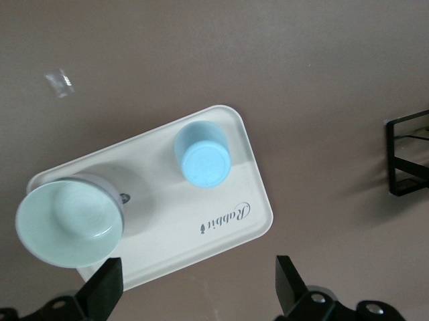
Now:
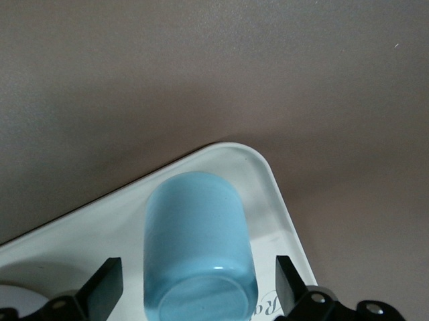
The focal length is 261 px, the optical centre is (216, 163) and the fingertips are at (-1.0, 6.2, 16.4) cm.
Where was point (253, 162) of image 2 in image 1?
[234, 117]
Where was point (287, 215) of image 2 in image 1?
[251, 152]
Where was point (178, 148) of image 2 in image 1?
[196, 106]
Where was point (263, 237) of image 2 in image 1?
[238, 165]
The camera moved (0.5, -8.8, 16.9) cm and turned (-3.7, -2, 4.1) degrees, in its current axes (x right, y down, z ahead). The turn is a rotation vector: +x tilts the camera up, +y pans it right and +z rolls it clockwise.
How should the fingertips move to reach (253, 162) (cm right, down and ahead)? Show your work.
Match in image 1: (234, 117)
Lens distortion: small
With the camera's turn undone = (234, 117) rotated by (3.7, 2, -4.1) degrees = (239, 98)
Shift in y = 98 − 162 = -64 px
Pixels from centre = 98 − 163 = -65 px
Depth = (focal length × move down − pixels from centre × move ahead) / shift = (261 × (-8.8) − (-65) × 16.9) / (-64) = (-2296.8 − (-1098.5)) / (-64) = -1198.3 / (-64) = 18.7 cm
Right of the camera = (x − centre x) × depth / focal length = (253 − 216) × 18.7 / 261 = 2.7 cm
Down from the camera = (y − centre y) × depth / focal length = (162 − 163) × 18.7 / 261 = -0.1 cm
Offset = (right, down, depth) − fingertips = (2.7, -0.1, 18.7) − (-1.0, 6.2, 16.4) = (3.7, -6.3, 2.3) cm
Between the fingers? no
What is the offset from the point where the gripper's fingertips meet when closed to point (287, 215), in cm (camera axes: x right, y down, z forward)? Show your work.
Match in image 1: (251, 152)
Lens distortion: small
With the camera's turn undone = (251, 152) rotated by (3.7, 2, -4.1) degrees = (259, 132)
Shift in y = 132 − 215 = -83 px
Pixels from centre = 132 − 163 = -31 px
Depth = (focal length × move down − pixels from centre × move ahead) / shift = (261 × (-8.8) − (-31) × 16.9) / (-83) = (-2296.8 − (-523.9)) / (-83) = -1772.9 / (-83) = 21.4 cm
Right of the camera = (x − centre x) × depth / focal length = (287 − 216) × 21.4 / 261 = 5.8 cm
Down from the camera = (y − centre y) × depth / focal length = (215 − 163) × 21.4 / 261 = 4.3 cm
Offset = (right, down, depth) − fingertips = (5.8, 4.3, 21.4) − (-1.0, 6.2, 16.4) = (6.8, -1.9, 5.0) cm
Between the fingers? no
